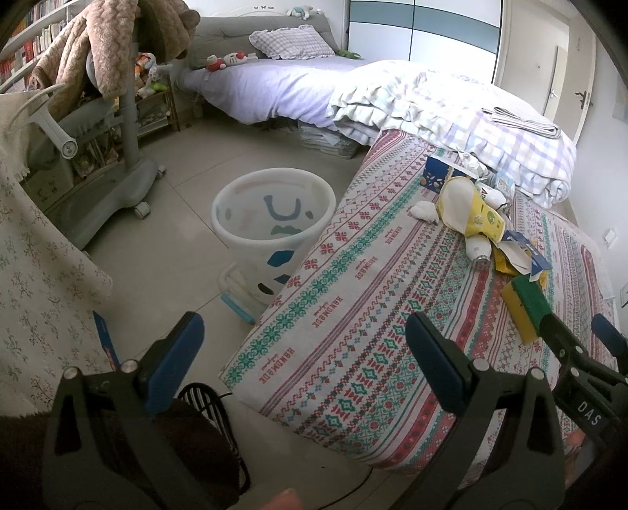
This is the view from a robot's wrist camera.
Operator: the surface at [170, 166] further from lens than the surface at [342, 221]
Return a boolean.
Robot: true
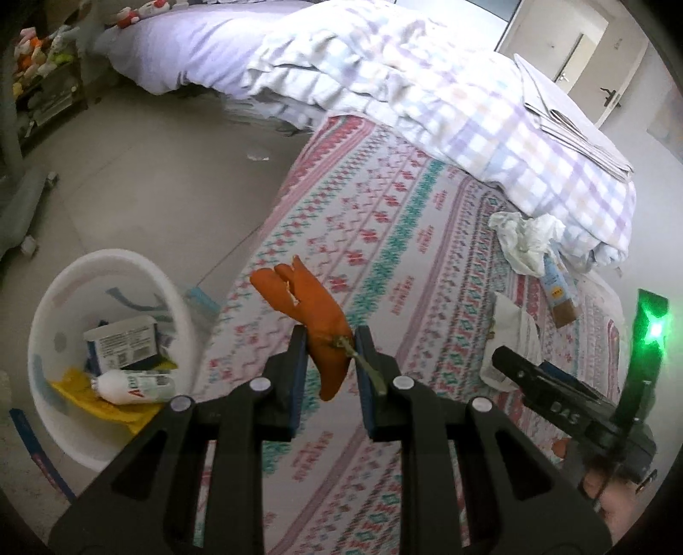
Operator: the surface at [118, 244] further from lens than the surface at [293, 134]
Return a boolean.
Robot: false
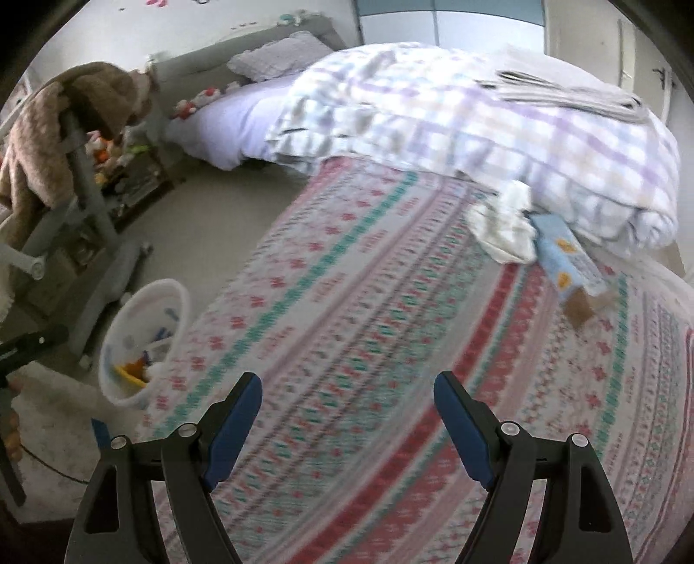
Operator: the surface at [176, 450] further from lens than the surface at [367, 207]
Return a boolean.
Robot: false
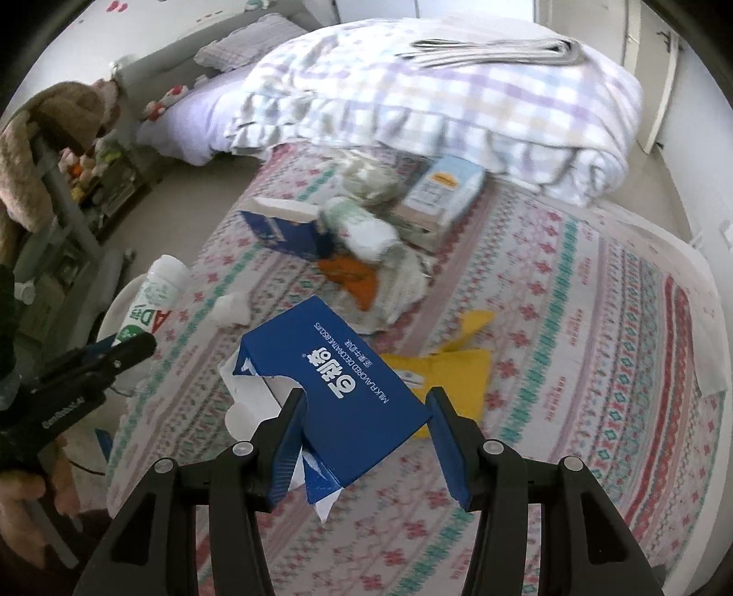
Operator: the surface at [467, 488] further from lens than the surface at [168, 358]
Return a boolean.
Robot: false
